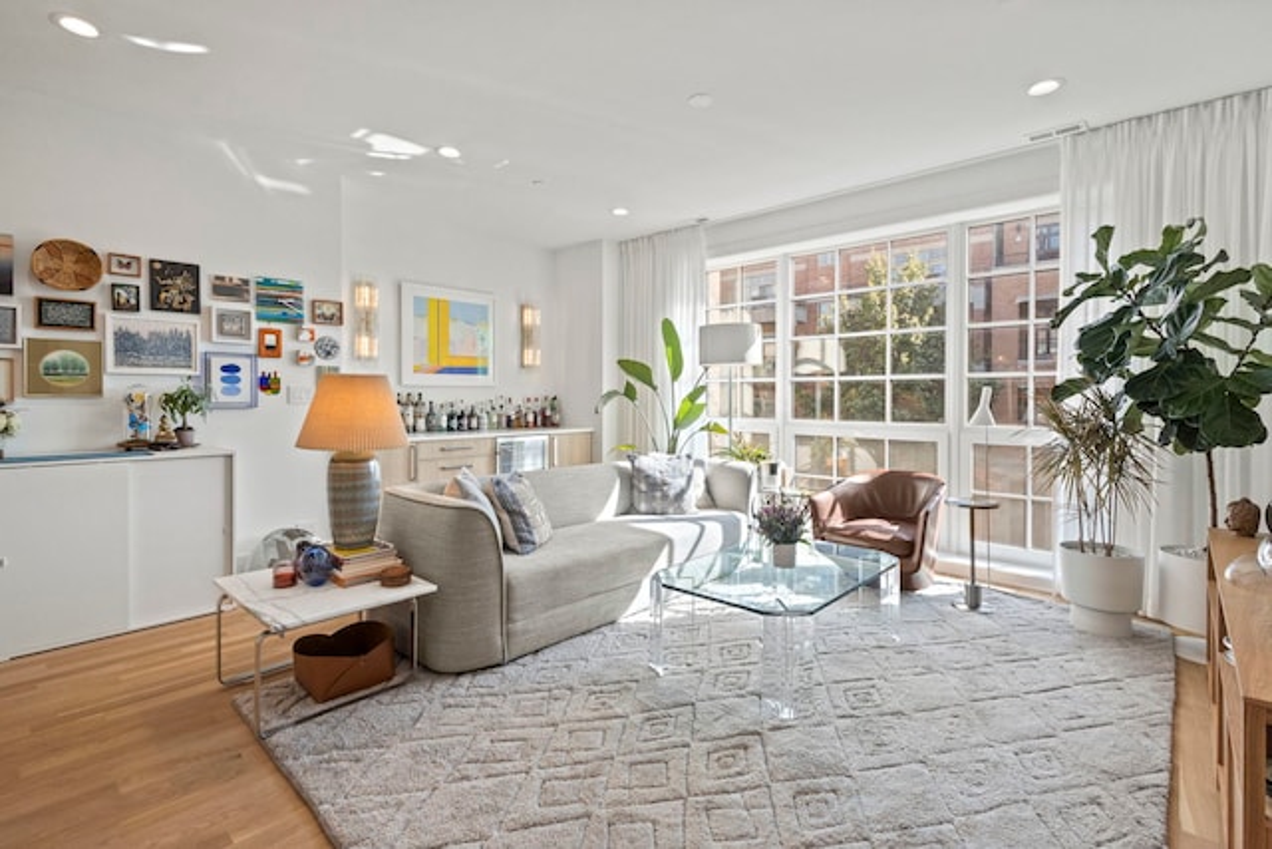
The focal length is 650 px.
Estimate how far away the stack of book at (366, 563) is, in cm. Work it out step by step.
Edge pixels: (332, 574), (401, 559)
True size ≈ 29.4 cm
Size in the image = sqrt((401 - 332)^2 + (574 - 559)^2) = 71 px
Depth = focal length * true size / size in the image = 650 * 29.4 / 71 = 269.2 cm
